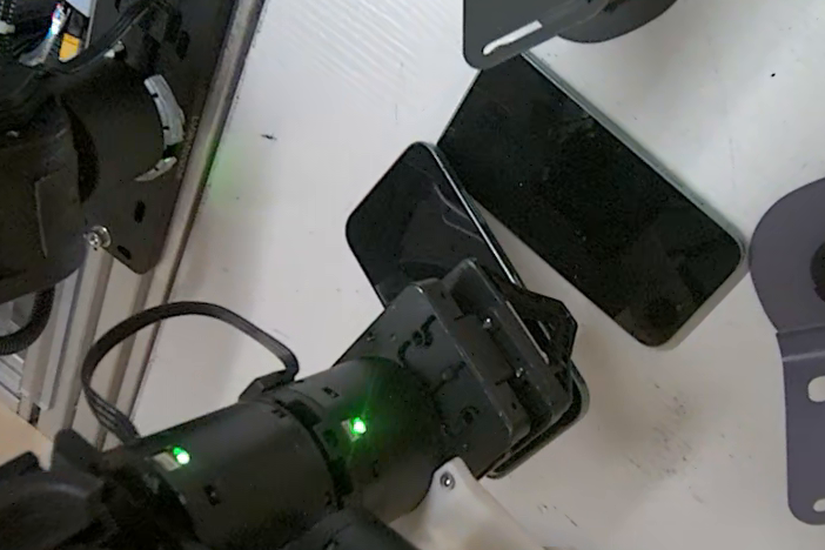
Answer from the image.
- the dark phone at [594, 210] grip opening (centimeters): 7.0
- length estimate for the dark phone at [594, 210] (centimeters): 14.7
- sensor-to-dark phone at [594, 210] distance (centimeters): 37.4
